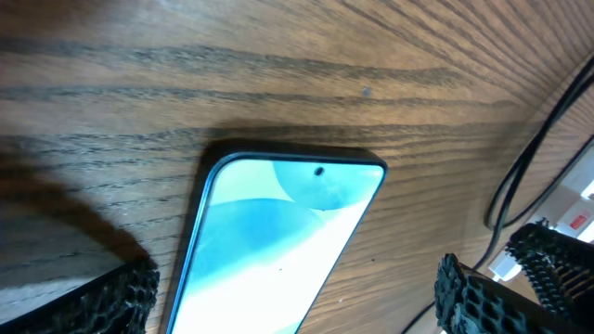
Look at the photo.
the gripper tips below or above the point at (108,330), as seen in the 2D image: above
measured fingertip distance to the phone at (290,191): 3 centimeters
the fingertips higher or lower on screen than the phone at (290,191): lower
